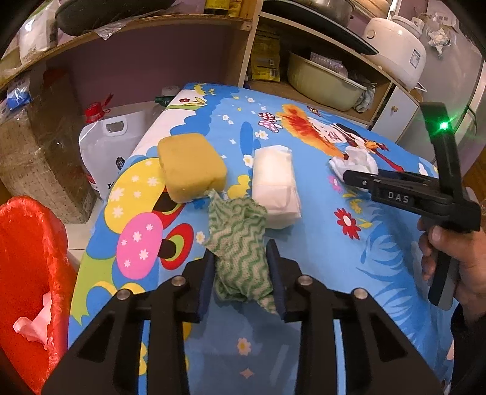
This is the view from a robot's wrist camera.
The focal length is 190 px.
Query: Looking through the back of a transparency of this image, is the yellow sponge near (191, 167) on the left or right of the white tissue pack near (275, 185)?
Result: Right
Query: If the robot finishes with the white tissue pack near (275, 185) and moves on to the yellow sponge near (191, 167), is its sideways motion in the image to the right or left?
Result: Left
